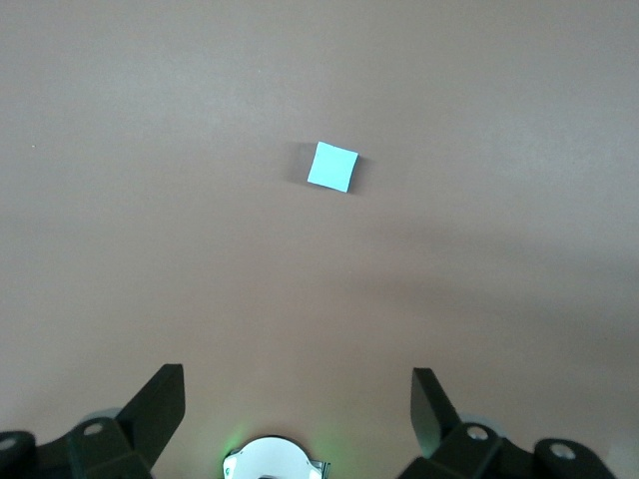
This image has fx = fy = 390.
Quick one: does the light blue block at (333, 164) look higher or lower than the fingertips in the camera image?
The light blue block at (333, 164) is higher in the camera image.
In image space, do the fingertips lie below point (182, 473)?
No.
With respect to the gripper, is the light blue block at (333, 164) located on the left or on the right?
right
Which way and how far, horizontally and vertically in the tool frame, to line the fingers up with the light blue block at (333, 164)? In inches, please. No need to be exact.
Go 1 in right and 6 in up.
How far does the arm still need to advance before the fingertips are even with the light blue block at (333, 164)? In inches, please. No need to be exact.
Still 16 in.
